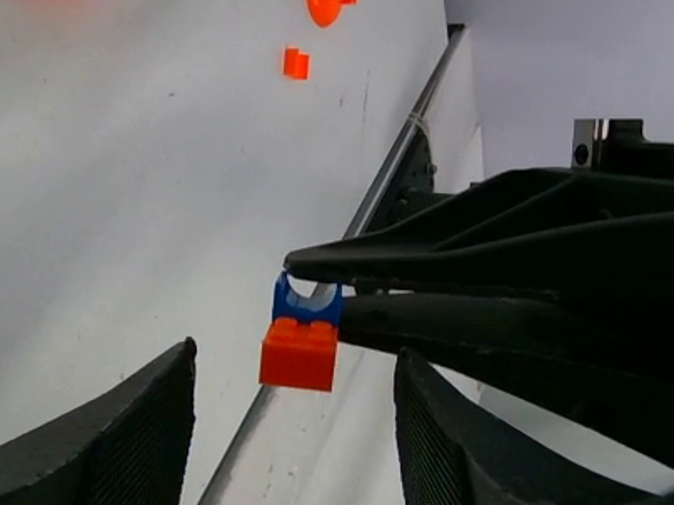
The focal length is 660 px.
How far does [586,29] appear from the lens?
2.319 ft

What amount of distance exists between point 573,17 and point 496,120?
159 mm

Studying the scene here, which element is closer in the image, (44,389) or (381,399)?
(44,389)

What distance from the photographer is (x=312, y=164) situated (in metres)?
0.457

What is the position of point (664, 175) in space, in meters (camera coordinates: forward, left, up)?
(0.173, -0.085, 0.020)

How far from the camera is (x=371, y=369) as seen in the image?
24.53 inches

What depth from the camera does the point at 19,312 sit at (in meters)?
0.245

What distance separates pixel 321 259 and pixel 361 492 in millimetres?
529

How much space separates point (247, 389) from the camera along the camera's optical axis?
40.5 cm

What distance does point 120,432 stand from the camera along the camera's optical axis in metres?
0.093

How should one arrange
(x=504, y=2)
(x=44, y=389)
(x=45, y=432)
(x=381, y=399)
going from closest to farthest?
1. (x=45, y=432)
2. (x=44, y=389)
3. (x=381, y=399)
4. (x=504, y=2)

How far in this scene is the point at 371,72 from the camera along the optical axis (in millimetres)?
535

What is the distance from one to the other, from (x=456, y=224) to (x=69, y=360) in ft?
0.590

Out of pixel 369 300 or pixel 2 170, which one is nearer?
pixel 369 300

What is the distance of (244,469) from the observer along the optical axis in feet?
1.312

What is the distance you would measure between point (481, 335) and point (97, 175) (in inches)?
7.55

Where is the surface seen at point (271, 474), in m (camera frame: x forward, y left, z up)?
(0.434, 0.045, -0.150)

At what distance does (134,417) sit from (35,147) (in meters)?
0.181

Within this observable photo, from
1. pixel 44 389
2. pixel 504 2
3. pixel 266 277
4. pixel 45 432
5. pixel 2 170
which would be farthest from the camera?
pixel 504 2

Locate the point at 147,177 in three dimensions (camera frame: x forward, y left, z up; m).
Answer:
(0.304, 0.088, 0.035)

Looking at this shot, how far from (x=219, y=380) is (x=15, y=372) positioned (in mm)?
145

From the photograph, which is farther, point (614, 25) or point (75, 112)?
point (614, 25)

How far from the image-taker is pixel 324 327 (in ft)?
0.495
